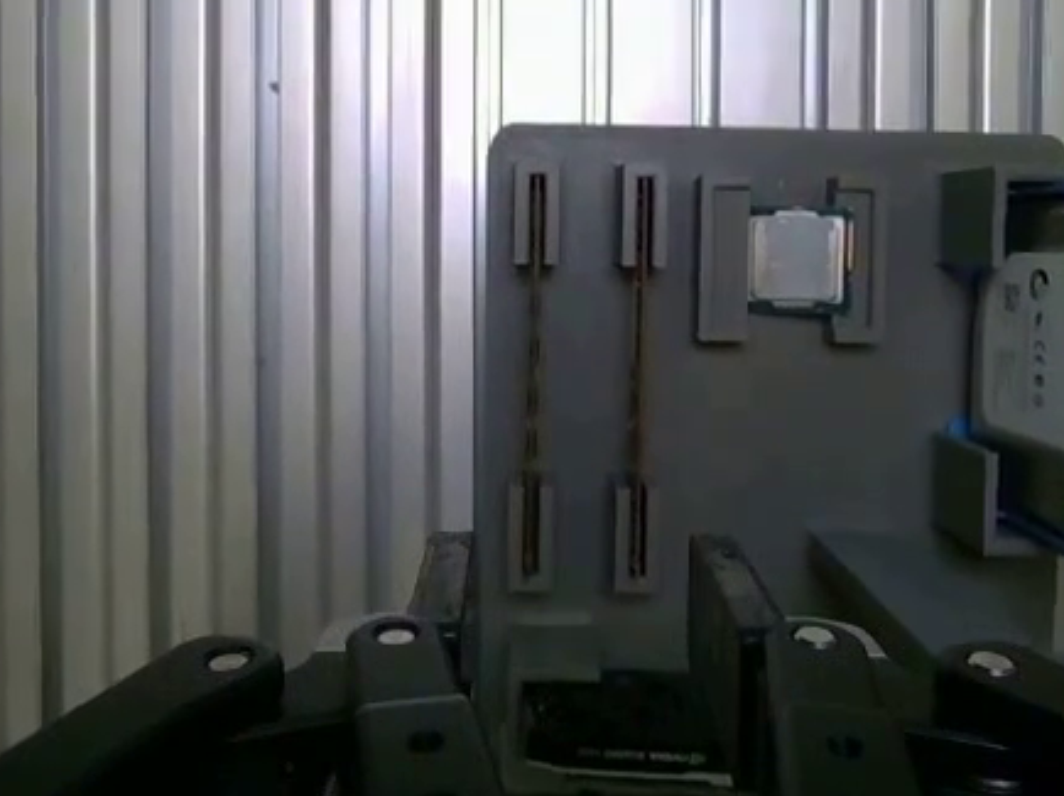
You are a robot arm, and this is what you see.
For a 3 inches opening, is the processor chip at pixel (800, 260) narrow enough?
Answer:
Yes
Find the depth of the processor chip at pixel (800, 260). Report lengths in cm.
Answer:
33
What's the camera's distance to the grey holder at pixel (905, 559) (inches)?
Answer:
13
